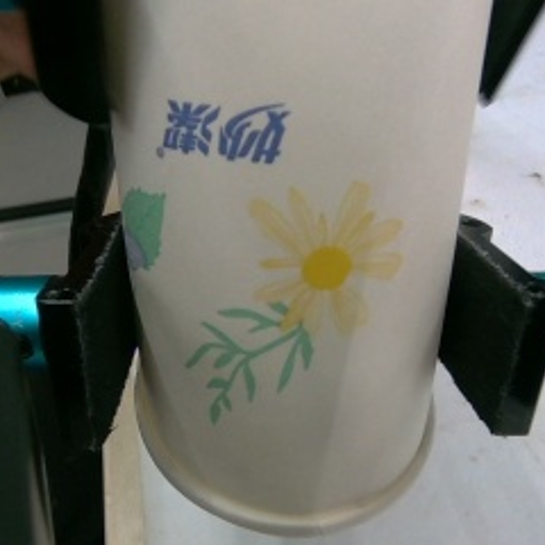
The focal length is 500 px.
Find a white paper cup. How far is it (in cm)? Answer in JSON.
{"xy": [296, 103], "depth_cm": 6.5}
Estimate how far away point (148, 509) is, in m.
0.178
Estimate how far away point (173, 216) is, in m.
0.076
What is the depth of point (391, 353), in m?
0.084
